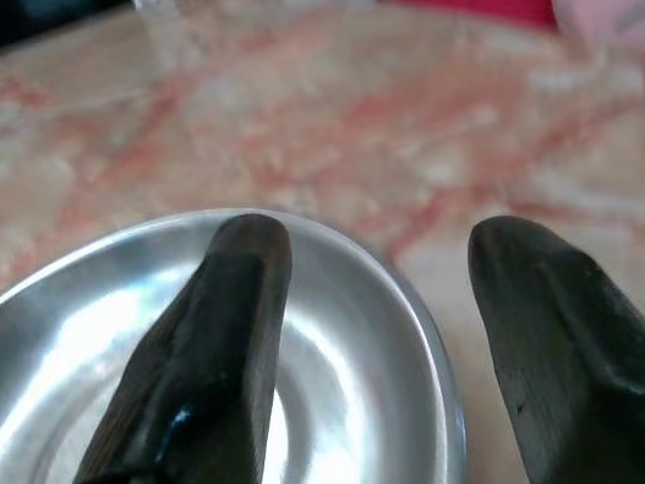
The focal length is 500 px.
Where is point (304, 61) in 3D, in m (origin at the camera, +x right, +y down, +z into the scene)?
(-0.017, -0.166, 0.459)

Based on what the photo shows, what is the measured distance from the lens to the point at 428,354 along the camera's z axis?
0.14m

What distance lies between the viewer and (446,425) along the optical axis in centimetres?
12.7

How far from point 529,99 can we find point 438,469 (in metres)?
0.26

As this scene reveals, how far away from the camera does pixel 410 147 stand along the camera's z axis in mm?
302

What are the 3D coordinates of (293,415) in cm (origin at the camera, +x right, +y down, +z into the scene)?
(-1.0, 6.1, 17.2)

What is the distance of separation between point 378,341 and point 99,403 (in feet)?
0.37

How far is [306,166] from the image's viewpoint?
314mm

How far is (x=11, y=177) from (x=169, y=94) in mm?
155

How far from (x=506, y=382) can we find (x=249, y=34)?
541mm

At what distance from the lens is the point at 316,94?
39.6cm

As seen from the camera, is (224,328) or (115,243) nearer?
(224,328)

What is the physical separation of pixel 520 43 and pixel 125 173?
0.32 metres

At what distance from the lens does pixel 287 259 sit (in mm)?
91

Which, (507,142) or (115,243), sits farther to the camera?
(507,142)

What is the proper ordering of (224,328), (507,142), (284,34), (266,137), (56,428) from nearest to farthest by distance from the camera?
(224,328), (56,428), (507,142), (266,137), (284,34)

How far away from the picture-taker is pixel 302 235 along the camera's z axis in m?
0.19

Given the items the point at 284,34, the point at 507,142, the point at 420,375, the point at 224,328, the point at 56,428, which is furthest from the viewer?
the point at 284,34

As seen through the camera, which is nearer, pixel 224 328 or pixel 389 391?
pixel 224 328

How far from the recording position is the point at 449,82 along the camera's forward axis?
0.36 metres

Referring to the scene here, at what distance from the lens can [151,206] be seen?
0.32 m

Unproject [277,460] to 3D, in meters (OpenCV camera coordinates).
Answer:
(-0.015, 0.073, 0.162)

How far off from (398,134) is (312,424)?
20.7 centimetres
